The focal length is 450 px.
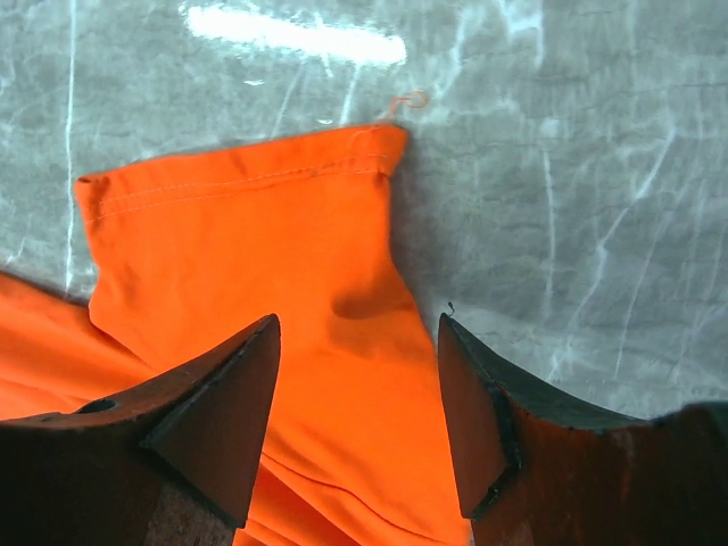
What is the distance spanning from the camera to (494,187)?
0.470 ft

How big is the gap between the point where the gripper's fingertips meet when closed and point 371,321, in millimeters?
24

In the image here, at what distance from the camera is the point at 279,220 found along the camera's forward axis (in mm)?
172

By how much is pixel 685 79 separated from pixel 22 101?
25.3cm

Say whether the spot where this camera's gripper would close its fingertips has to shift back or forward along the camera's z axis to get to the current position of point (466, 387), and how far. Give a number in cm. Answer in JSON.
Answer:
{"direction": "back", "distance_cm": 4.9}

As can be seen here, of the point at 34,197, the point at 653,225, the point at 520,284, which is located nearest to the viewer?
the point at 653,225

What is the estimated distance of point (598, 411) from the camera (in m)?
0.074

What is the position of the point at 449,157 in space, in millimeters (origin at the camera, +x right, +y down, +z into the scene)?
(25, -36, 144)

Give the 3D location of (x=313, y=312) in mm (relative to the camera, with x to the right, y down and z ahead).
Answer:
(-23, 16, 177)

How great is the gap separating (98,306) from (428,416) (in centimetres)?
17.2

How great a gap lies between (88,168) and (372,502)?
20.5 cm

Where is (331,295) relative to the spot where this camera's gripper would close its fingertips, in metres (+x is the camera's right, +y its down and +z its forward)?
(-0.010, -0.009, 0.022)

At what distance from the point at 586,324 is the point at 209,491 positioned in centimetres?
12.5

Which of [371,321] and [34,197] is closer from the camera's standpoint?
[371,321]

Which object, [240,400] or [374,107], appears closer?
[240,400]

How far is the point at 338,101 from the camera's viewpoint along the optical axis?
14.9 centimetres

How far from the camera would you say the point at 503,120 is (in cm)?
13.4

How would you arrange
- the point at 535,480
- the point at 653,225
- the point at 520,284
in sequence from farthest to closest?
the point at 520,284, the point at 653,225, the point at 535,480

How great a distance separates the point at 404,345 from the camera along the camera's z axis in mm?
175

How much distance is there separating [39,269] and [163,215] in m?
0.108

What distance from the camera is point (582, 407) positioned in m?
0.076

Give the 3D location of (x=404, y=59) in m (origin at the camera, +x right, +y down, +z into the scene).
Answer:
(0.010, -0.065, 0.137)

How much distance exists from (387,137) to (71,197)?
16.3 cm

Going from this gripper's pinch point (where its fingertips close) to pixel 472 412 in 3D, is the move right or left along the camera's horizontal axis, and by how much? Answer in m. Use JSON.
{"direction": "right", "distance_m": 0.026}

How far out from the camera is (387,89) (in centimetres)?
14.2

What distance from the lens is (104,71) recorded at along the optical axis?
0.576 feet

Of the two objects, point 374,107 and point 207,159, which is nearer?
point 374,107
